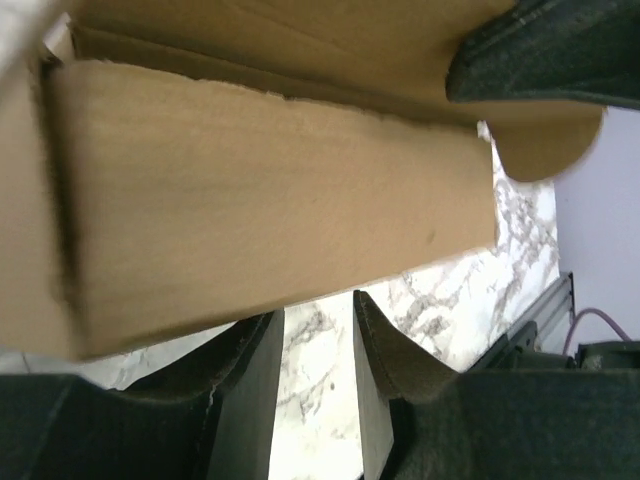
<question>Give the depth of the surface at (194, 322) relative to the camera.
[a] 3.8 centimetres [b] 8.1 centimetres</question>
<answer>b</answer>
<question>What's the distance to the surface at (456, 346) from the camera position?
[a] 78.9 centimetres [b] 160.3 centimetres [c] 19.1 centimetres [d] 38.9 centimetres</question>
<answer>d</answer>
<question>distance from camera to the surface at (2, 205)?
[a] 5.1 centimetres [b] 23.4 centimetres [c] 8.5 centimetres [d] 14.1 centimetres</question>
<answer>c</answer>
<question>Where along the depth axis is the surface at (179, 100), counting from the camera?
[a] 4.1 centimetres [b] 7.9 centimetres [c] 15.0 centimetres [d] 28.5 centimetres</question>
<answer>b</answer>
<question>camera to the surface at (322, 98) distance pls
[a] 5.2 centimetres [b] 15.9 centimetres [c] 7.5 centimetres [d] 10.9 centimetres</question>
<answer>d</answer>
